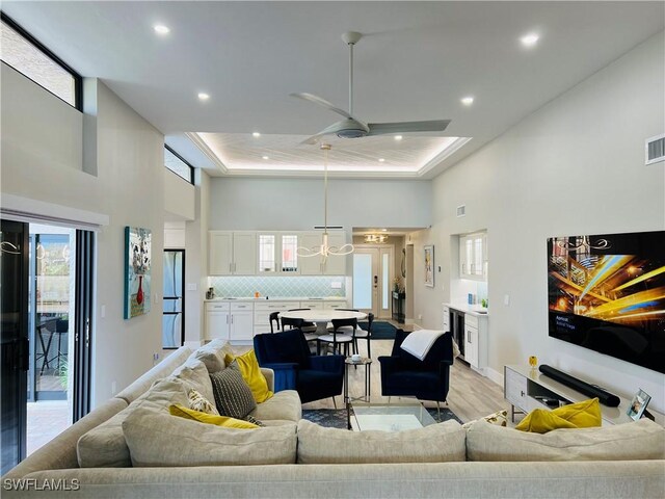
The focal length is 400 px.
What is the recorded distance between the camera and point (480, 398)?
4.84 meters

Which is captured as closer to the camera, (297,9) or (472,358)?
(297,9)

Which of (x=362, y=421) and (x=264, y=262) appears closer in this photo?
(x=362, y=421)

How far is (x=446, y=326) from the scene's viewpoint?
717cm

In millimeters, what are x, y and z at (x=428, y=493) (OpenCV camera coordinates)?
(376, 952, 1565)

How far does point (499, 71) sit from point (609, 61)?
87 centimetres

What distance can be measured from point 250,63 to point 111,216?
2.14 metres

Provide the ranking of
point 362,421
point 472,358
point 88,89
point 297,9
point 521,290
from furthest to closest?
point 472,358 → point 521,290 → point 88,89 → point 362,421 → point 297,9

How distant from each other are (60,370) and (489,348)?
16.9 feet

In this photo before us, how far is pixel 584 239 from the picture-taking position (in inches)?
144

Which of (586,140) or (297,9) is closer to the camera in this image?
(297,9)

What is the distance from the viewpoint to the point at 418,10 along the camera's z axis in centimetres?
272

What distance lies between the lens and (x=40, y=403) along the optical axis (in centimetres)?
354

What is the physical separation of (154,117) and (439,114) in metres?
3.41

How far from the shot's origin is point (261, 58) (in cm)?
338

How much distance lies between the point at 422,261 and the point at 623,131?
626 cm

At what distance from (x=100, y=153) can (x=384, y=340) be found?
253 inches

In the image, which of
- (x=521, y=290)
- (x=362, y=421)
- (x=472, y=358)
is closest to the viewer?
(x=362, y=421)

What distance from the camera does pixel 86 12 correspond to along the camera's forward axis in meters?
2.77

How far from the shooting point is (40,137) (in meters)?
3.27

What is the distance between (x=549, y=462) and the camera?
5.38ft

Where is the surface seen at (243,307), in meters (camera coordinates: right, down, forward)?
(-1.79, 1.16, 8.07)

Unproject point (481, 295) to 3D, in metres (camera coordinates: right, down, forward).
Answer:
(2.54, 0.79, 6.83)
